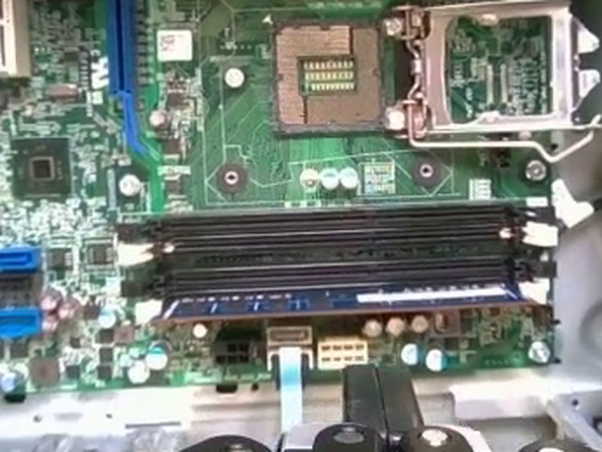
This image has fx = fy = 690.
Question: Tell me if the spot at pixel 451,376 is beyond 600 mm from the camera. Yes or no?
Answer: No.

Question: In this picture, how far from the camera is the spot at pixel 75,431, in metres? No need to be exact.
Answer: Looks like 0.28 m.

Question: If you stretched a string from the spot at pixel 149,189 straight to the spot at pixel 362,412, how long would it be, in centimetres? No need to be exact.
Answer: 15 cm or so.

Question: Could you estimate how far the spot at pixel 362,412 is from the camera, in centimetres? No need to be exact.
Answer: 14 cm, roughly.

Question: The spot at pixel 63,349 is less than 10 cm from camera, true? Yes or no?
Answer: No.

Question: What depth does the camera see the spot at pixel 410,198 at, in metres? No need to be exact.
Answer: Close to 0.27 m.

